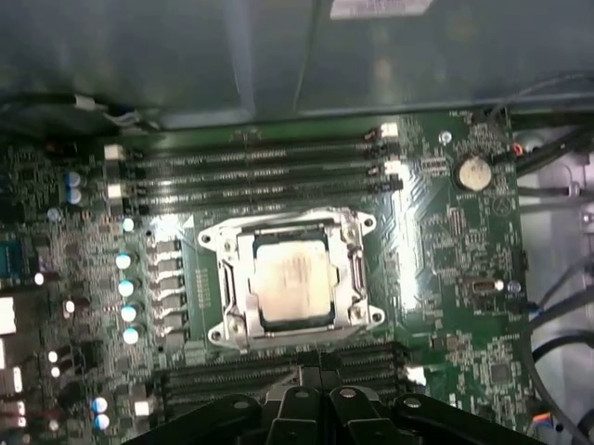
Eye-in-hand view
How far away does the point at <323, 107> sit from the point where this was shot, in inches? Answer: ~7.9 in
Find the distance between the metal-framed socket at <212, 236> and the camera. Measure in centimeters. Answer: ~21.1 cm
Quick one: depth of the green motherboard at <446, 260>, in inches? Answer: ~8.8 in
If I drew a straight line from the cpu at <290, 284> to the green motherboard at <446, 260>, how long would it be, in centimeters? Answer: ~9.7 cm
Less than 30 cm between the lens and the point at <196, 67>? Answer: yes
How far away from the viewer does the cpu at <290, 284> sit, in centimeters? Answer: ~20.8 cm
